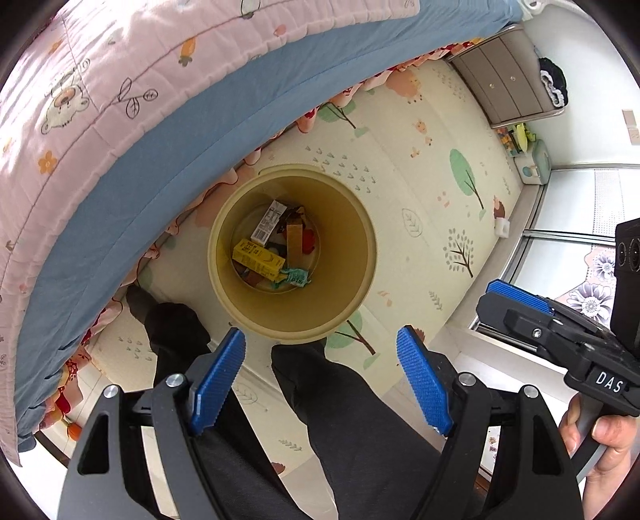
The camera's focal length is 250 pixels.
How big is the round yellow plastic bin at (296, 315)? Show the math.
True size ≈ 28.3 cm
Edge pixels: (231, 315), (353, 193)
Apparent size = √((353 − 231)² + (315 − 193)²) = 173 px
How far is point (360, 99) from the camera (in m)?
0.649
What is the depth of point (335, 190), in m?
0.400
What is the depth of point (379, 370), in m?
0.805
